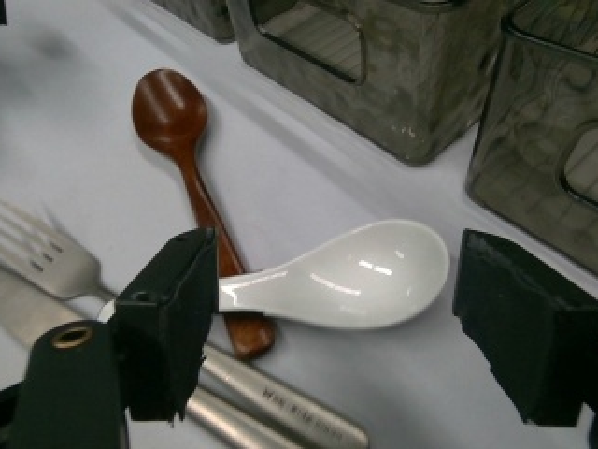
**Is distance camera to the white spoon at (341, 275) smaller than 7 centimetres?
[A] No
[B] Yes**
[A]

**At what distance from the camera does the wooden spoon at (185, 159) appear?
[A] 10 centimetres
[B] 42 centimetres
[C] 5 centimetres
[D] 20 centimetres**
[D]

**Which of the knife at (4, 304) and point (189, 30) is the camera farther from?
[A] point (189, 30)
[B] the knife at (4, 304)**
[A]

